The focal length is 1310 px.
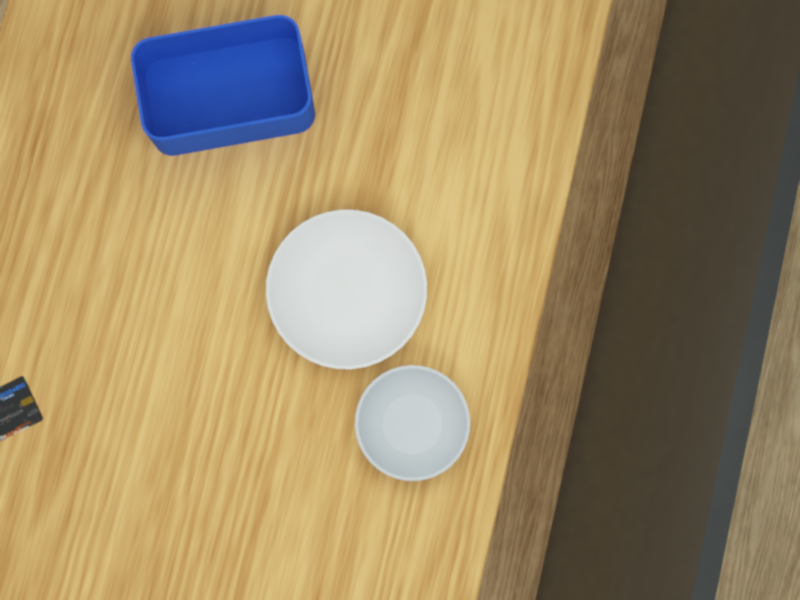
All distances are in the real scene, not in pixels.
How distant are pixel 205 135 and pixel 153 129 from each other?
0.278ft

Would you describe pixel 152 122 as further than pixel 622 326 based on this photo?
No

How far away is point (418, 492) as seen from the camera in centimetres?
140.0

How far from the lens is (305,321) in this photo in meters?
1.418

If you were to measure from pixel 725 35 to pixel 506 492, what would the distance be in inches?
37.27

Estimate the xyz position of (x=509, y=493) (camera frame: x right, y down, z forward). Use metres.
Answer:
(0.190, 0.337, 2.287)

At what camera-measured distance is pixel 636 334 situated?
181.2 cm

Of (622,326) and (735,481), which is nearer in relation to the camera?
(735,481)

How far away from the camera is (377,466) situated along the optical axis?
4.499 feet

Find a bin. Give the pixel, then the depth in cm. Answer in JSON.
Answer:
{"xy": [223, 85], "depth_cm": 146.0}

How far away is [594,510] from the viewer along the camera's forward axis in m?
1.817

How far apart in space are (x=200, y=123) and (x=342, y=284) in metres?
0.240

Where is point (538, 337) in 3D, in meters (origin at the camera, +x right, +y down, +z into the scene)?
(0.245, 0.066, 2.324)

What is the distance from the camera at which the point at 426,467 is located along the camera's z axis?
4.546 feet

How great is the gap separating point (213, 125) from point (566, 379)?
3.440 feet

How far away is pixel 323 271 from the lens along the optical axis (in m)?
1.430

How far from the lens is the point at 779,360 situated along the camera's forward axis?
2317 millimetres

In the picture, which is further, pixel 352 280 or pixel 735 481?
pixel 352 280
